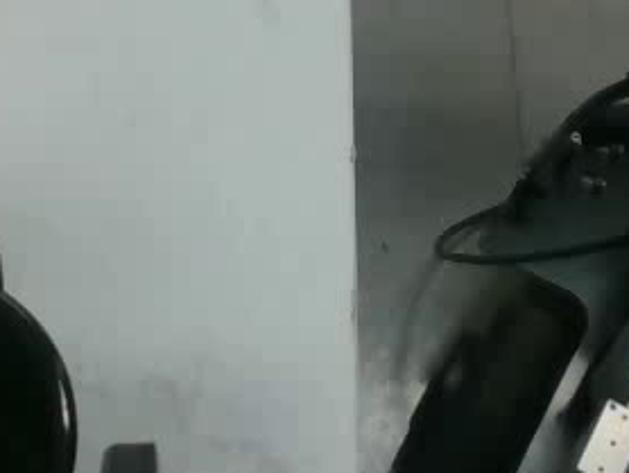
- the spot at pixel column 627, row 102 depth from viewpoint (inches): 38.5
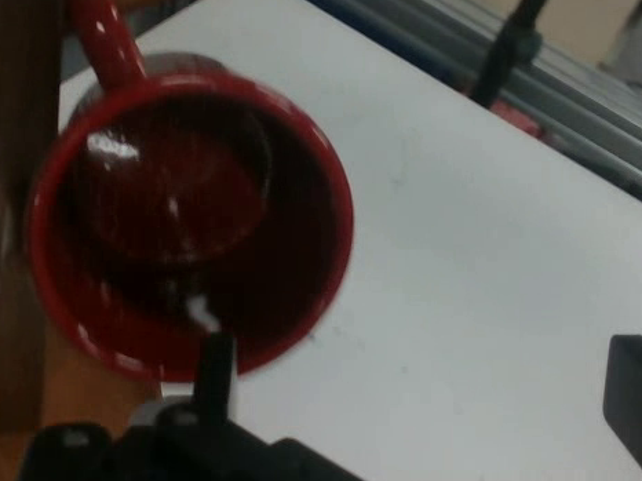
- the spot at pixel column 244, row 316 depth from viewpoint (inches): 11.7
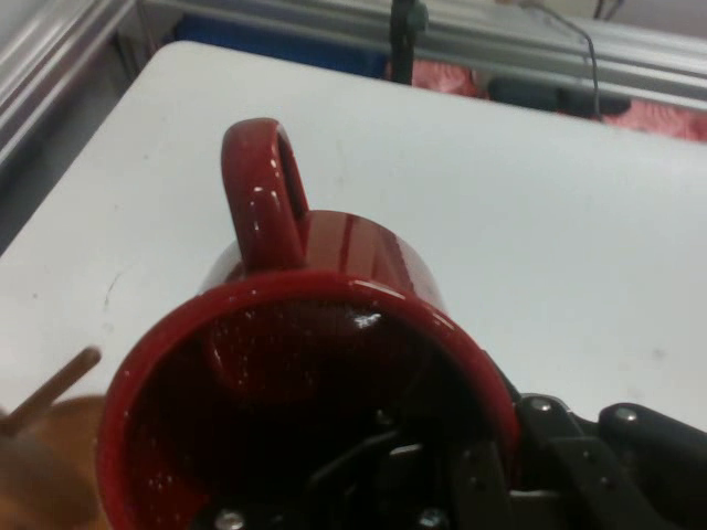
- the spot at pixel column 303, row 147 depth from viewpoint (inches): 24.7
